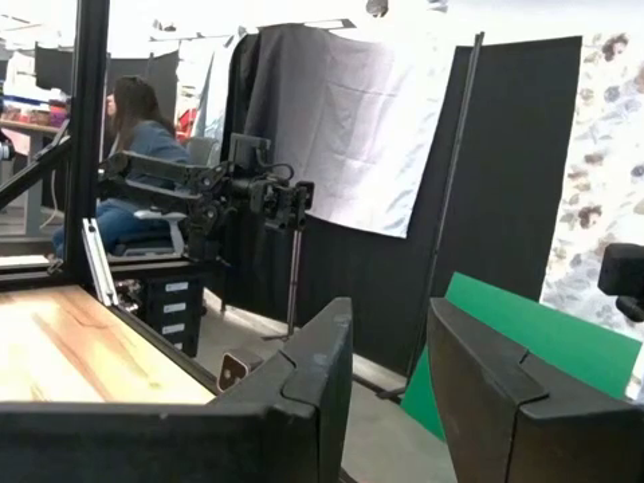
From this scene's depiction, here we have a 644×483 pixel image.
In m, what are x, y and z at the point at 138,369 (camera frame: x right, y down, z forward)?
(-0.210, 0.148, 0.514)

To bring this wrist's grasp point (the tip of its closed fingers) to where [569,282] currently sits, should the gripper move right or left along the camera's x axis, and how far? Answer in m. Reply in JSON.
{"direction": "right", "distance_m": 0.993}

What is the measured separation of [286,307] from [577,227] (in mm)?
1757

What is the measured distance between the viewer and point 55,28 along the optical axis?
3277 millimetres

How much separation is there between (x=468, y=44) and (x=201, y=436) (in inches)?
94.59

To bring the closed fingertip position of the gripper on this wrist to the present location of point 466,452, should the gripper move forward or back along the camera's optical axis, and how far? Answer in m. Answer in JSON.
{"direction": "back", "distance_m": 0.031}

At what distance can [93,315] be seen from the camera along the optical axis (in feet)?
2.099

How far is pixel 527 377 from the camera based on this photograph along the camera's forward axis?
0.064 meters

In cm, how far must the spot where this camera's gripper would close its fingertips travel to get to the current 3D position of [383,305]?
233.0

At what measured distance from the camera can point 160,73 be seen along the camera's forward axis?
136.54 inches

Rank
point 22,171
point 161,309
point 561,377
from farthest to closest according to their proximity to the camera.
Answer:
1. point 161,309
2. point 22,171
3. point 561,377

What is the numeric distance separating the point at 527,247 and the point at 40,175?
1777 mm

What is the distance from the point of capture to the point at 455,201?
6.938 feet

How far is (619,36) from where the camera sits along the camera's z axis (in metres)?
1.636

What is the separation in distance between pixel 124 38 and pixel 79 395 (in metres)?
3.822

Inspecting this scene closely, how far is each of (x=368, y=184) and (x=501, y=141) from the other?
0.736 meters

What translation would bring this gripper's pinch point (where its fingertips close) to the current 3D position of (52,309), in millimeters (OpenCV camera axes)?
(-398, 76, 532)

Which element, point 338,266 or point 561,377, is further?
point 338,266

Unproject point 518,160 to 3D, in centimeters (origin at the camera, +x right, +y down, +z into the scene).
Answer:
(88.9, -36.7, 190.0)

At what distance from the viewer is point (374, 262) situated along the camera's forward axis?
94.84 inches

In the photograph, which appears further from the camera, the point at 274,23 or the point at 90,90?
the point at 274,23

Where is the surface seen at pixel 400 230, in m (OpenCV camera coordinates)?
(0.421, -0.061, 2.295)

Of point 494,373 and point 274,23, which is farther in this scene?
point 274,23

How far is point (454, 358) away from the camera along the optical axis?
0.268 ft

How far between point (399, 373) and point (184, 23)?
2.891m

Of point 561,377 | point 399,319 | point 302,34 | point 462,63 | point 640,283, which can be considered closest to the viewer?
point 561,377

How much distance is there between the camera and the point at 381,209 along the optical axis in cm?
235.9
